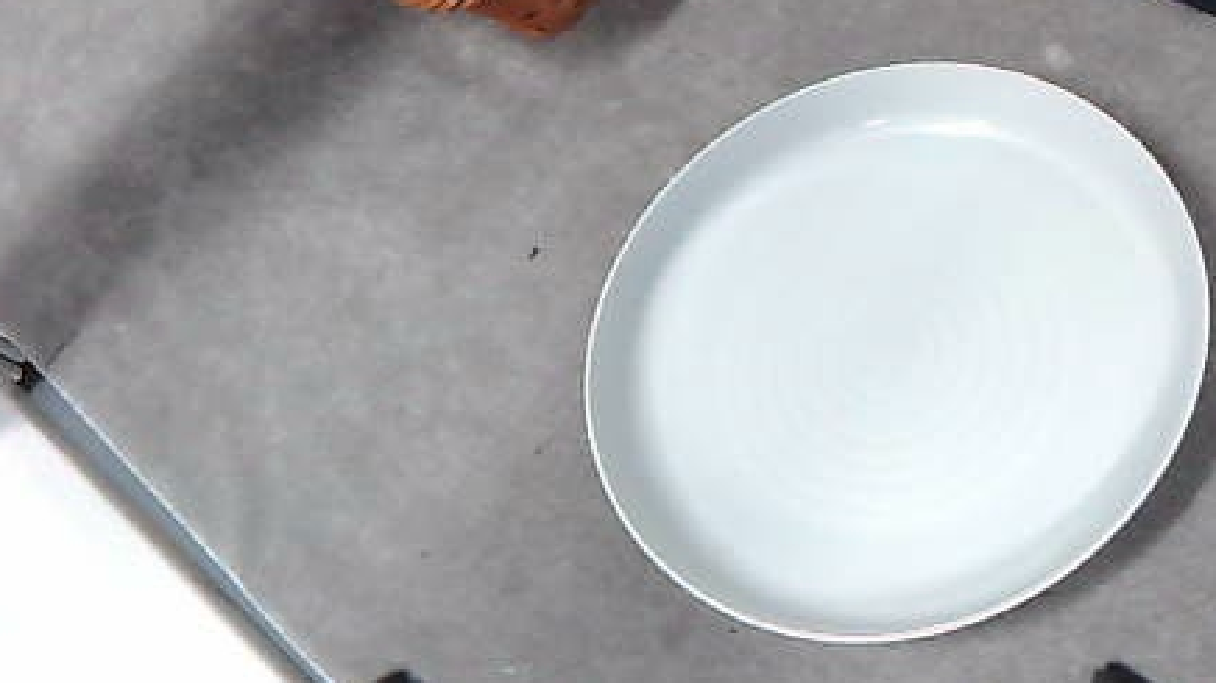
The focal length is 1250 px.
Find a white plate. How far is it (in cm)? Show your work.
Location: (905, 324)
Edge pixels: (589, 352), (1203, 352)
Size in pixels = 1203 − 589 = 614 px
Physical size ≈ 18.4 cm
Distance from the camera = focal length × physical size / size in pixels = 1250 × 18.4 / 614 = 37.5 cm
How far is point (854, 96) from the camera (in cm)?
40.8
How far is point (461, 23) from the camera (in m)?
0.51
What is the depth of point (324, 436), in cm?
44.6
